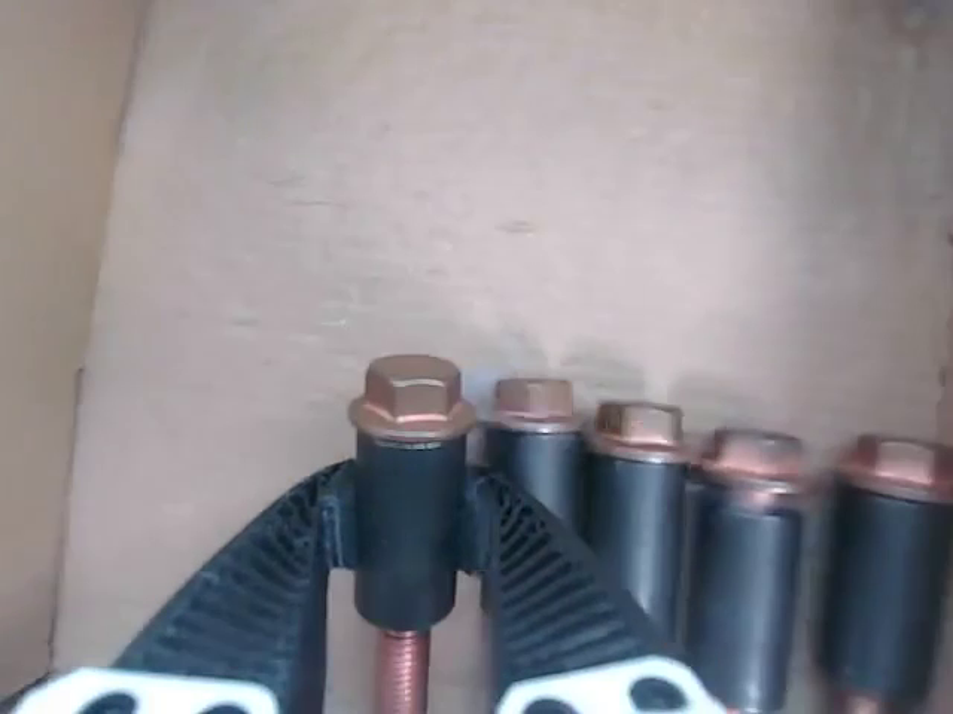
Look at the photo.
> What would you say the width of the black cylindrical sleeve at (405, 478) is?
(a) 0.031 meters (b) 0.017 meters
b
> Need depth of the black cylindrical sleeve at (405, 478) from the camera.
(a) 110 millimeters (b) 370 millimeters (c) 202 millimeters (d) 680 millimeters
a
